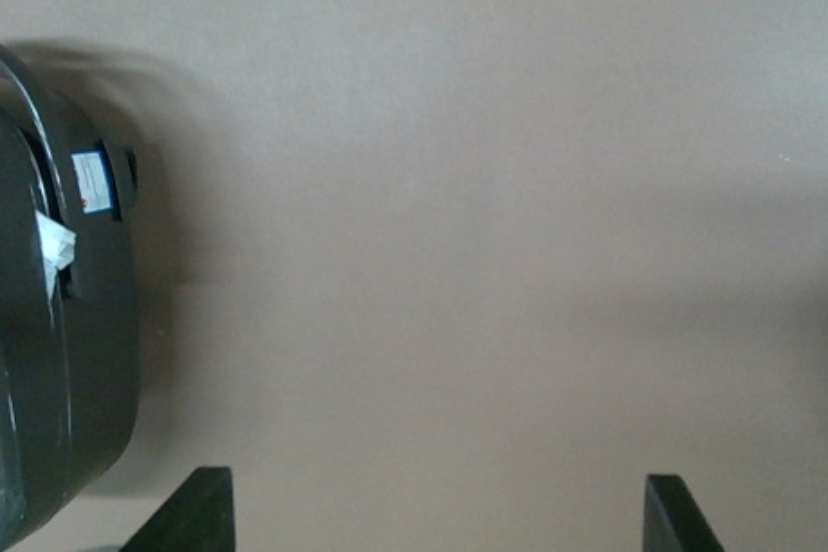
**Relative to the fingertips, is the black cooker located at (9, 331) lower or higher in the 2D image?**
higher

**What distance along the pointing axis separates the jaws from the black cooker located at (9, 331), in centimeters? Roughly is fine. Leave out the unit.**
29

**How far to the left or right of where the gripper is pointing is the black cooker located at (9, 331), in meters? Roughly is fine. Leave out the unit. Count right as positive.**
-0.30

